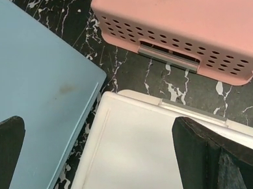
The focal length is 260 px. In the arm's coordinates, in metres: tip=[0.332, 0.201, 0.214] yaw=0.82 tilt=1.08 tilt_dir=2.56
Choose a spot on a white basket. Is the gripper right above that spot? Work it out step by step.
White basket: pixel (130, 181)
Spot straight below the gripper: (133, 128)
Offset right in the picture ≈ -0.003 m
Offset up in the picture ≈ -0.052 m
Picture right, in the arm's axes = (cos(yaw), sin(yaw)) = (cos(0.82), sin(0.82)) = (0.682, 0.731)
Picture up, in the arm's axes = (-sin(yaw), cos(yaw)) = (-0.731, 0.682)
Move = offset right · picture right + offset up · picture up = -0.003 · (0.682, 0.731) + (-0.052) · (-0.731, 0.682) = (0.036, -0.038) m
Target = tip + move = (0.332, 0.201) + (0.036, -0.038) = (0.368, 0.163) m
Length of the move = √(0.036² + (-0.038)²) = 0.052 m
Lined up (within 0.02 m)? 0.052 ≥ 0.02, so no
